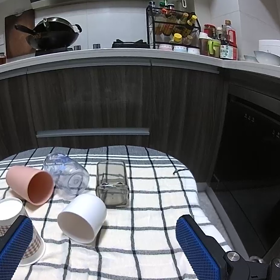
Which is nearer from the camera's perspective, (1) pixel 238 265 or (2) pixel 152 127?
(1) pixel 238 265

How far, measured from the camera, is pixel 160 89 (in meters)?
0.86

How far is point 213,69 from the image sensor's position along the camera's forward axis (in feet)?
2.77

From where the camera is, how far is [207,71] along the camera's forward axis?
84.4 cm

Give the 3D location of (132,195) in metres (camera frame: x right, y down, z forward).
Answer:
(-0.014, 0.116, 0.384)

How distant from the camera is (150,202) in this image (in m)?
0.37

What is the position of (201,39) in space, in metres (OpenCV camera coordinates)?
(0.428, -0.661, 1.061)

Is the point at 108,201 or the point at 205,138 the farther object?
the point at 205,138

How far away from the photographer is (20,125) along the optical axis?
0.83m

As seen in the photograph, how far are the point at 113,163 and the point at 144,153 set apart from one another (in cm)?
12.0

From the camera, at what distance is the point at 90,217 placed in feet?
0.81

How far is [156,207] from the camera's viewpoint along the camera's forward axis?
0.35 m

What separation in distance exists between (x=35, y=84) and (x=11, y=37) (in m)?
0.80

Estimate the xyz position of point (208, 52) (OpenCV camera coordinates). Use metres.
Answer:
(0.423, -0.519, 0.965)

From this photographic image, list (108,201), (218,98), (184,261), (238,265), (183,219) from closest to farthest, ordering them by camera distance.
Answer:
1. (238,265)
2. (183,219)
3. (184,261)
4. (108,201)
5. (218,98)

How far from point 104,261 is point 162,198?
0.19 metres

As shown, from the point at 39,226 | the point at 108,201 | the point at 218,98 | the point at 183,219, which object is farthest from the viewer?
the point at 218,98

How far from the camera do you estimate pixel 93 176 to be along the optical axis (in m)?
0.44

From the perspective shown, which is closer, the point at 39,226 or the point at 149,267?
the point at 149,267

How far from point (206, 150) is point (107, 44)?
997mm

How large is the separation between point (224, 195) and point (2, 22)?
1.97m

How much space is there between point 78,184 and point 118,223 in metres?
0.12

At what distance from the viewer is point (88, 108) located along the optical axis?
33.72 inches
